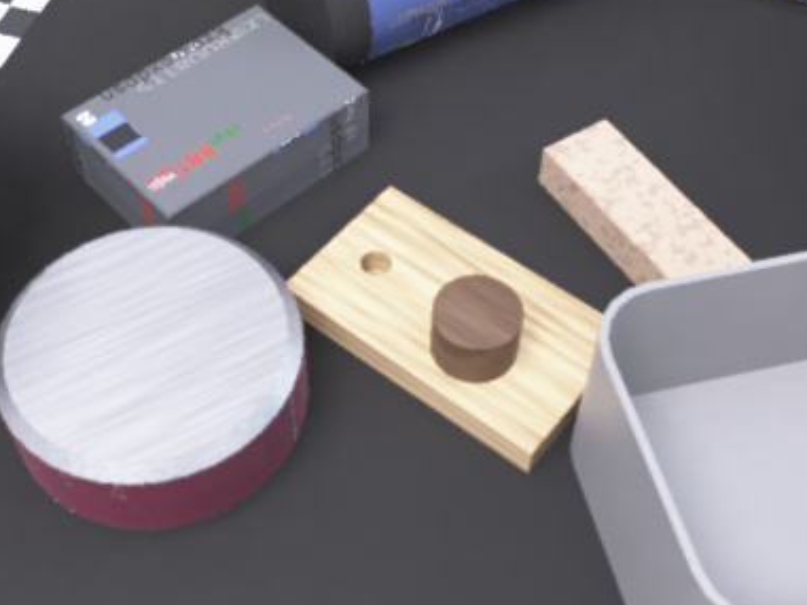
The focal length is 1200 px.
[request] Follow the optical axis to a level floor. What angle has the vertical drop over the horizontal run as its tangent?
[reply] 54 degrees.
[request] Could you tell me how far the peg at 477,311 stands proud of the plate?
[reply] 0.7 inches.
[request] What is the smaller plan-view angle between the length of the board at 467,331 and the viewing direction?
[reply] 53 degrees.
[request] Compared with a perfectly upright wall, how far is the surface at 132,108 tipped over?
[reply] 90 degrees.
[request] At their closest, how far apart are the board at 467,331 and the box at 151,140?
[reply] 1.0 inches.
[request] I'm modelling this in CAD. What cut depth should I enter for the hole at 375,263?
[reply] 0.4 inches.
